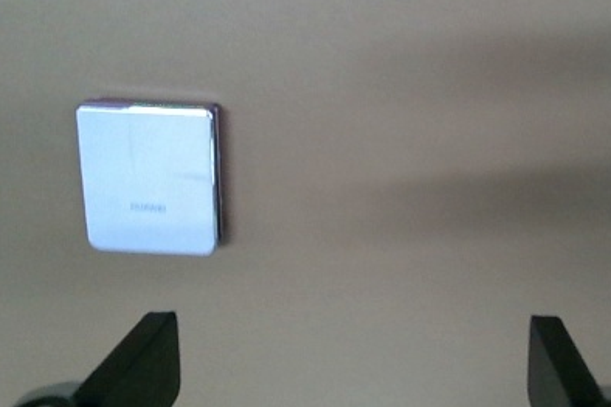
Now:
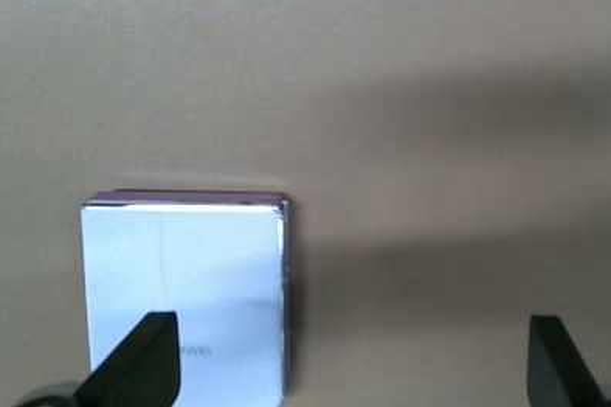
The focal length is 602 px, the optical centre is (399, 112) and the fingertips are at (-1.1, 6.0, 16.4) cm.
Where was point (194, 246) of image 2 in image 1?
[153, 137]
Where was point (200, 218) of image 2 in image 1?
[157, 118]
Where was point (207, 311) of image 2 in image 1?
[163, 182]
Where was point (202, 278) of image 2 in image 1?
[159, 159]
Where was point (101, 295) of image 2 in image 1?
[92, 168]
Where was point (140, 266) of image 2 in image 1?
[117, 149]
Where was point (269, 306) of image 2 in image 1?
[205, 180]
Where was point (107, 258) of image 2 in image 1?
[94, 143]
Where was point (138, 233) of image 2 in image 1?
[115, 128]
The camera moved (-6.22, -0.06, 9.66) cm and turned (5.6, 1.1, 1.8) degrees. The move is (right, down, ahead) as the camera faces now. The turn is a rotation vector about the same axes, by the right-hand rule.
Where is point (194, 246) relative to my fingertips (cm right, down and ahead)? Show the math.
Same point in image 1: (153, 137)
Lens distortion: small
Corrected for the turn = (153, 137) rotated by (-5.6, -1.1, -1.8) degrees = (139, 205)
Disparity in x = 139 - 194 = -55 px
Pixels from centre = 139 - 399 = -260 px
Depth = (focal length · move right - pixels from centre · move ahead) / disparity = (602 · (-6.22) - (-260) · 9.66) / (-55) = (-3744.44 - (-2511.6)) / (-55) = -1232.84 / (-55) = 22.4 cm
Right of the camera = (x - centre x) · depth / focal length = (194 - 399) · 22.4 / 602 = -7.6 cm
Down from the camera = (y - centre y) · depth / focal length = (246 - 112) · 22.4 / 602 = 5.0 cm
Offset = (right, down, depth) - fingertips = (-7.6, 5.0, 22.4) - (-1.1, 6.0, 16.4) = (-6.5, -1.0, 6.0) cm
Would the fingertips close on that exact spot? no
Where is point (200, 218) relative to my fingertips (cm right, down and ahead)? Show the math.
Same point in image 1: (157, 118)
Lens distortion: small
Corrected for the turn = (157, 118) rotated by (-5.6, -1.1, -1.8) degrees = (143, 185)
Disparity in x = 143 - 200 = -57 px
Pixels from centre = 143 - 399 = -256 px
Depth = (focal length · move right - pixels from centre · move ahead) / disparity = (602 · (-6.22) - (-256) · 9.66) / (-57) = (-3744.44 - (-2472.96)) / (-57) = -1271.48 / (-57) = 22.3 cm
Right of the camera = (x - centre x) · depth / focal length = (200 - 399) · 22.3 / 602 = -7.4 cm
Down from the camera = (y - centre y) · depth / focal length = (218 - 112) · 22.3 / 602 = 3.9 cm
Offset = (right, down, depth) - fingertips = (-7.4, 3.9, 22.3) - (-1.1, 6.0, 16.4) = (-6.3, -2.1, 5.9) cm
Would the fingertips close on that exact spot? no
